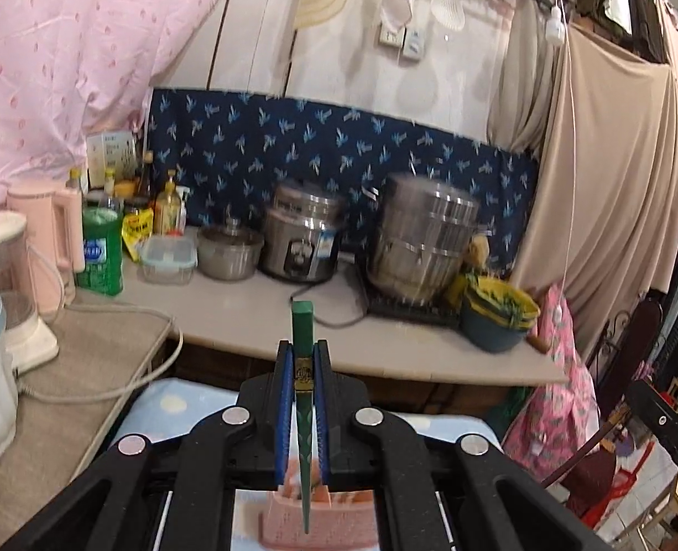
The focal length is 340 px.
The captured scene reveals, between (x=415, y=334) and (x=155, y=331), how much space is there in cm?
62.3

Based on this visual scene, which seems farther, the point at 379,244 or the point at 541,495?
the point at 379,244

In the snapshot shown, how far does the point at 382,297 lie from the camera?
3.023ft

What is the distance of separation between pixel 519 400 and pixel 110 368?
1113 mm

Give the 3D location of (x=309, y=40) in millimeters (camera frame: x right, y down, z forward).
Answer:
(-83, -843, 1008)

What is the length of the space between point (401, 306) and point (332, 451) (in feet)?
2.809

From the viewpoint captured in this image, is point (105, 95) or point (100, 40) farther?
point (105, 95)

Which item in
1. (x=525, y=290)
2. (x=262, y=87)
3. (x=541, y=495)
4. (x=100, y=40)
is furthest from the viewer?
(x=525, y=290)

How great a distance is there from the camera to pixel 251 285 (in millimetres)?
894

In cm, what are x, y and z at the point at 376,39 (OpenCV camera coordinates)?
(16.3, -86.0, 102.6)

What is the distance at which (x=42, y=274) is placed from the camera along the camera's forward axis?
0.447 meters

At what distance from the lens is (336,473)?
6.4cm

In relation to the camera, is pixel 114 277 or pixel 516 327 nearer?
pixel 114 277

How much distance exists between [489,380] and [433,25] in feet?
4.043

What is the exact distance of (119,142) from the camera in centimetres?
86.1

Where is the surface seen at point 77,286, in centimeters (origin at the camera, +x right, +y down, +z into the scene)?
(-57.3, 3.2, 59.0)

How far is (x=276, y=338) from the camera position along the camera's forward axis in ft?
2.326

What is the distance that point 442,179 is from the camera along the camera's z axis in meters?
1.143

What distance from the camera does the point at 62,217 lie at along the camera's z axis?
452mm

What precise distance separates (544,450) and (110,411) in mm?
1205

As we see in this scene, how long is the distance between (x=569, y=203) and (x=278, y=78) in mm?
1162

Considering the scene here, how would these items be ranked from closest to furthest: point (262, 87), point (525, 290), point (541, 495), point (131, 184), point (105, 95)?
point (541, 495)
point (105, 95)
point (131, 184)
point (262, 87)
point (525, 290)

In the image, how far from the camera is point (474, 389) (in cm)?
90.4
